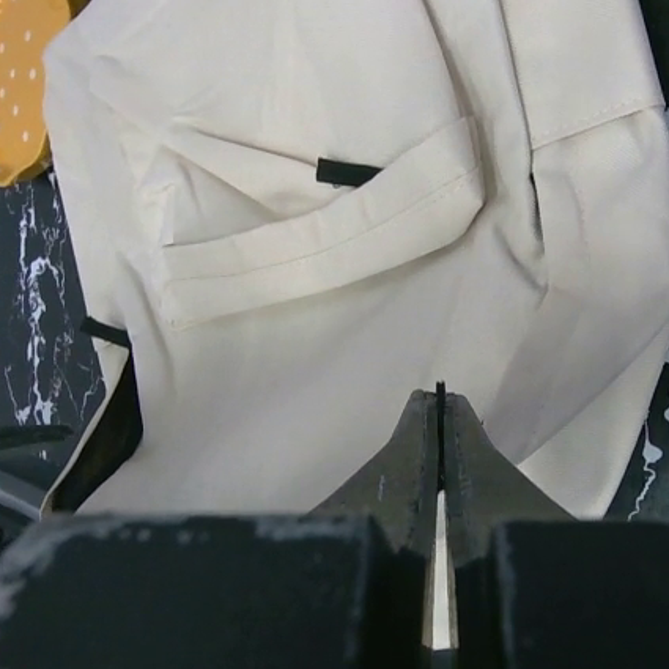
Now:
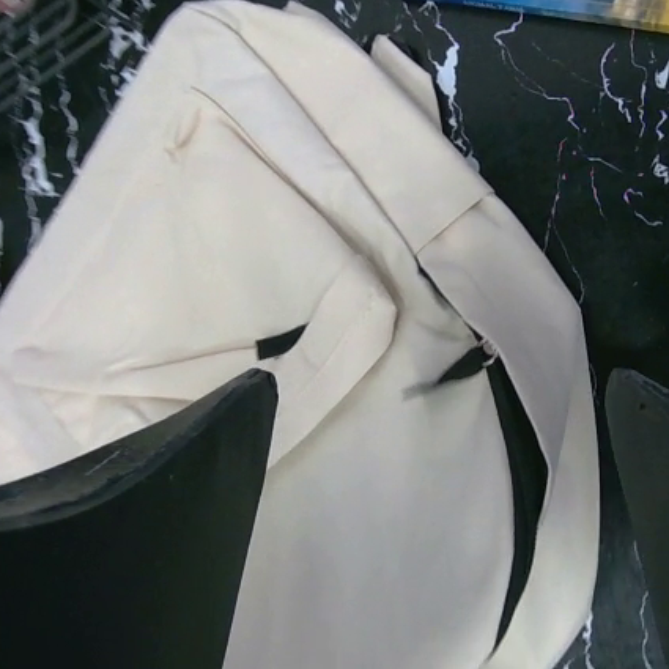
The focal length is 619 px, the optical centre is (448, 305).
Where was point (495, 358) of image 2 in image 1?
moved
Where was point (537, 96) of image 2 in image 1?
out of view
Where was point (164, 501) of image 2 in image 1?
on the gripper
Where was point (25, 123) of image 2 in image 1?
out of view
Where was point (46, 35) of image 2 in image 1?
out of view
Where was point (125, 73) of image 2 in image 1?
out of view
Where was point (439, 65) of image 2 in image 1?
out of view
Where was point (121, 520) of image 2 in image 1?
on the gripper
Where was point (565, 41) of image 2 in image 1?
out of view
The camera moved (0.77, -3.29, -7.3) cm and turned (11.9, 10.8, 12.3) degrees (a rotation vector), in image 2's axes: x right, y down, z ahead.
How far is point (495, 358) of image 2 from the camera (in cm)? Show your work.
In image 1: it moved, so can't triangulate
Estimated depth ≈ 26.4 cm
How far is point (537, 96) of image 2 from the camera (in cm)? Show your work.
In image 1: out of view, so can't triangulate
Estimated depth ≈ 31.3 cm
